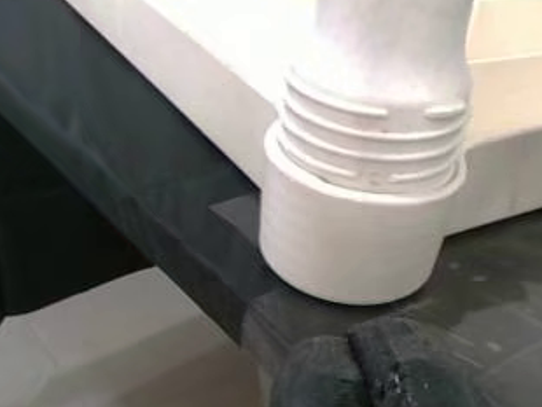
> Q: distance between the surface at (441, 74) and the surface at (444, 271), in centimeters? Just the number.
7.4
> Is the surface at (67, 374) farther from the camera than the surface at (441, 74), or is it the other way around?
surface at (67, 374)
> Which is nearest the camera out of the surface at (430, 182) and the surface at (158, 220)?
surface at (430, 182)
